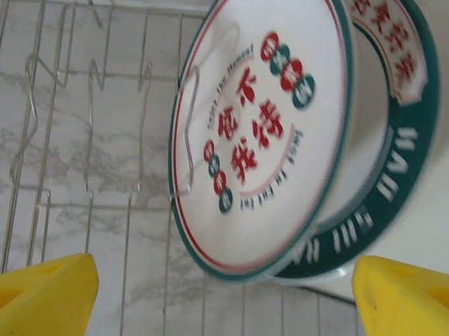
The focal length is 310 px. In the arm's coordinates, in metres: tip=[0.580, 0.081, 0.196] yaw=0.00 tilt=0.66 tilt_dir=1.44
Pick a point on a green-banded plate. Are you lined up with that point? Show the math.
Green-banded plate: pixel (398, 157)
Spot straight below the gripper: (210, 246)
Gap right in the image ≈ 0.075 m
Gap up in the image ≈ 0.041 m
Image right, in the arm's axes = (cos(yaw), sin(yaw)) = (cos(0.00), sin(0.00)) = (1.000, 0.000)
Image up, in the arm's axes = (-sin(yaw), cos(yaw)) = (0.000, 1.000)
Move = gap right · image right + gap up · image up = 0.075 · (1.000, 0.000) + 0.041 · (0.000, 1.000) = (0.075, 0.041) m
Goal = tip + move = (0.580, 0.081) + (0.075, 0.041) = (0.655, 0.122) m
Length of the move = √(0.075² + 0.041²) = 0.085 m
Lined up (within 0.02 m)? 0.085 ≥ 0.02, so no
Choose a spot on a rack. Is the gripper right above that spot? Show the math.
Rack: pixel (91, 119)
Spot straight below the gripper: (210, 246)
Gap right in the image ≈ -0.103 m
Gap up in the image ≈ 0.103 m
Image right, in the arm's axes = (cos(yaw), sin(yaw)) = (cos(0.00), sin(0.00)) = (1.000, 0.000)
Image up, in the arm's axes = (-sin(yaw), cos(yaw)) = (0.000, 1.000)
Move = gap right · image right + gap up · image up = -0.103 · (1.000, 0.000) + 0.103 · (0.000, 1.000) = (-0.103, 0.103) m
Goal = tip + move = (0.580, 0.081) + (-0.103, 0.103) = (0.477, 0.184) m
Length of the move = √((-0.103)² + 0.103²) = 0.146 m
Lined up (within 0.02 m)? 0.146 ≥ 0.02, so no
